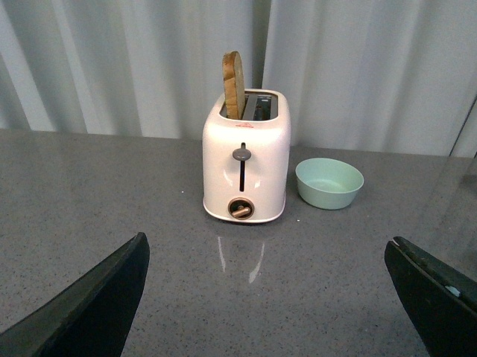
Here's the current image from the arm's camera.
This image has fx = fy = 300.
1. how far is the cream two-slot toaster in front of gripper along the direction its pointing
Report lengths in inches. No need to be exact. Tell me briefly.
Around 11 inches to go.
